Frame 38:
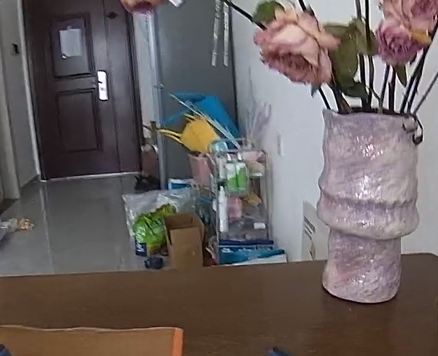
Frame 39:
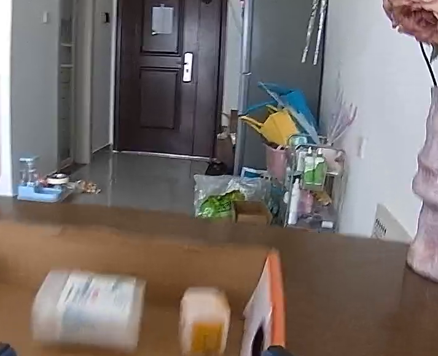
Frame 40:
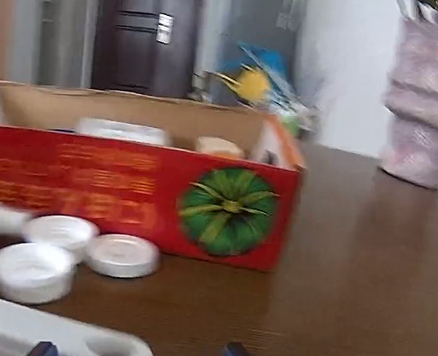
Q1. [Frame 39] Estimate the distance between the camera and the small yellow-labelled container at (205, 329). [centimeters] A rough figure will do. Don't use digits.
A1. Thirty-three centimetres.

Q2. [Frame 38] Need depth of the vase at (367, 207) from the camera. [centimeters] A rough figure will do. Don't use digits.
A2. Fifty-three centimetres.

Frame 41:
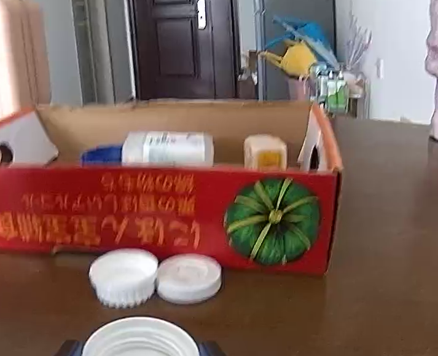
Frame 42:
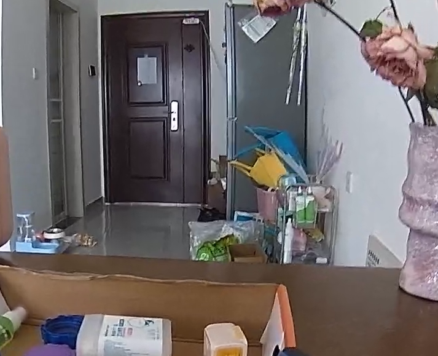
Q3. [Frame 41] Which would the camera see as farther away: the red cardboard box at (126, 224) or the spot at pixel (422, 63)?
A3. The spot at pixel (422, 63).

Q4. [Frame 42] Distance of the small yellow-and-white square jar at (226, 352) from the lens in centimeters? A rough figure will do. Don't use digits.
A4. Thirty-eight centimetres.

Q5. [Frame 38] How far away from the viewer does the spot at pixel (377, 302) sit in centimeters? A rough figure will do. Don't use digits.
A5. Fifty-seven centimetres.

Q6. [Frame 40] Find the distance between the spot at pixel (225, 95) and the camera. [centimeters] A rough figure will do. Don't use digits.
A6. Three hundred twenty-four centimetres.

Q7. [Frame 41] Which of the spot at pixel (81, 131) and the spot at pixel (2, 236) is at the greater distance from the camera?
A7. The spot at pixel (81, 131).

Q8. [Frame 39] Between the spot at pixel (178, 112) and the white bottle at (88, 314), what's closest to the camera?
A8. The white bottle at (88, 314).

